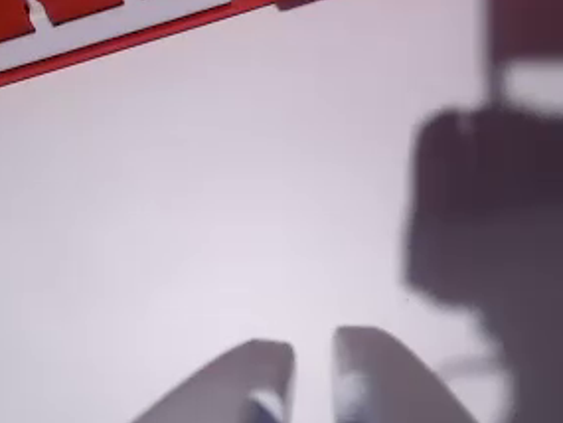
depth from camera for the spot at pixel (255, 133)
0.240m

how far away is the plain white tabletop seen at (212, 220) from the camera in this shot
0.243m

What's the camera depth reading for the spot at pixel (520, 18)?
0.230m

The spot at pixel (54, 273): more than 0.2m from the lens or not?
Yes

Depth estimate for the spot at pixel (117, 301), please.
0.248m

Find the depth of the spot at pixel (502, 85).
0.231m

